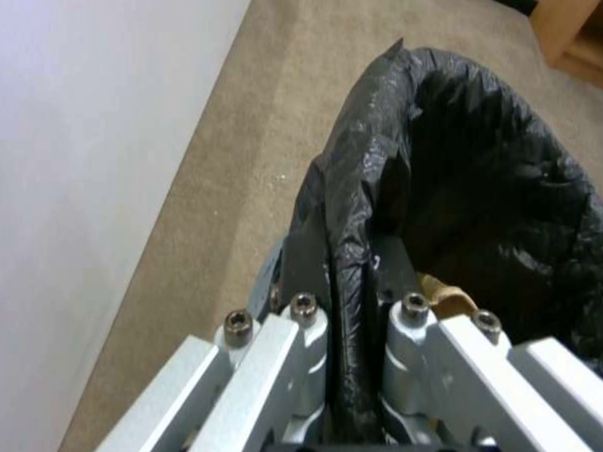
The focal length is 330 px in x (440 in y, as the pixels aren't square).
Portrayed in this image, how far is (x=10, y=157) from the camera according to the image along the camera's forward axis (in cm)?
26.6

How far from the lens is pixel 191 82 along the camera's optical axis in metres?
0.625

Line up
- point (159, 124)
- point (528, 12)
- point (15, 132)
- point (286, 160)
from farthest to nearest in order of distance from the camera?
point (528, 12) > point (286, 160) > point (159, 124) > point (15, 132)

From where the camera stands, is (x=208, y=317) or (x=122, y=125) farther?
(x=208, y=317)

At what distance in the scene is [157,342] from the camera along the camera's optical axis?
1.659 feet

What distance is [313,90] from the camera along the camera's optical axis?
0.859 meters

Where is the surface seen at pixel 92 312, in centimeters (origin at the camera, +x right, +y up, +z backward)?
(-27.3, -8.5, -43.1)

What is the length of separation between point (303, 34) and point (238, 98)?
0.310m

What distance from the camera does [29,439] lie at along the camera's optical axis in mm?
353

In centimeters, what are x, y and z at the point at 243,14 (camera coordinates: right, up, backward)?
(-15.7, 43.1, -89.6)

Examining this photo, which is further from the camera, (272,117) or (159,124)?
(272,117)

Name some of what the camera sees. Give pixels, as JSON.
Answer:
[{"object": "folded black liner", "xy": [351, 257]}]

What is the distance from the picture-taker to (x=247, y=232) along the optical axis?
0.629 metres

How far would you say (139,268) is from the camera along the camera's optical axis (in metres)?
0.549

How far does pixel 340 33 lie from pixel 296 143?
41.1 cm

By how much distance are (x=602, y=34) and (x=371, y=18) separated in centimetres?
95.9

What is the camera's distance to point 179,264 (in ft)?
1.869

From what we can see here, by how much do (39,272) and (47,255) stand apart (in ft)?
0.046
